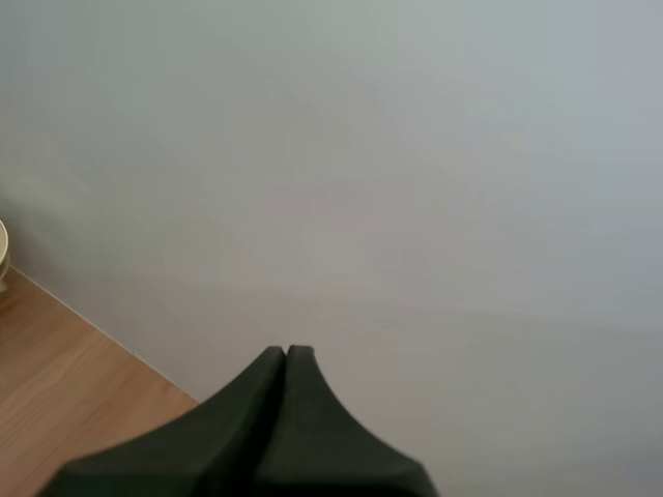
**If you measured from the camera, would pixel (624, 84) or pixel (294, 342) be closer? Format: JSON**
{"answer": "pixel (624, 84)"}

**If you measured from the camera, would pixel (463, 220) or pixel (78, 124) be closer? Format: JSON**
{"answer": "pixel (463, 220)"}

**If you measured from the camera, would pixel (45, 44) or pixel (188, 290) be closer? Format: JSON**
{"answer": "pixel (45, 44)"}

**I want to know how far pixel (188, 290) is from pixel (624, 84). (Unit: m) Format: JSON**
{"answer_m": 0.466}

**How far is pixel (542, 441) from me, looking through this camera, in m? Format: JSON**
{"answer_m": 0.435}

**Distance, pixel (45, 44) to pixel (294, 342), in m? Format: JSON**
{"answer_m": 0.400}

